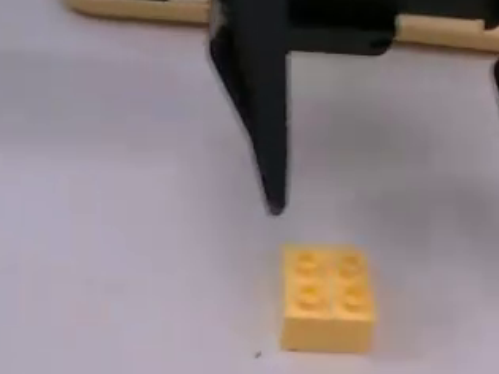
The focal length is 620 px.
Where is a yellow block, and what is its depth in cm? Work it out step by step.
Location: (330, 314)
Edge pixels: (327, 350), (330, 246)
Size in the image = √((330 − 327)² + (350 − 246)²) = 104 px
True size ≈ 3.9 cm
Depth = focal length × true size ÷ size in the image = 620 × 3.9 ÷ 104 = 23.2 cm
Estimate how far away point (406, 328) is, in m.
0.240
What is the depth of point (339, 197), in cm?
29.4
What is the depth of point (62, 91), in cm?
33.9
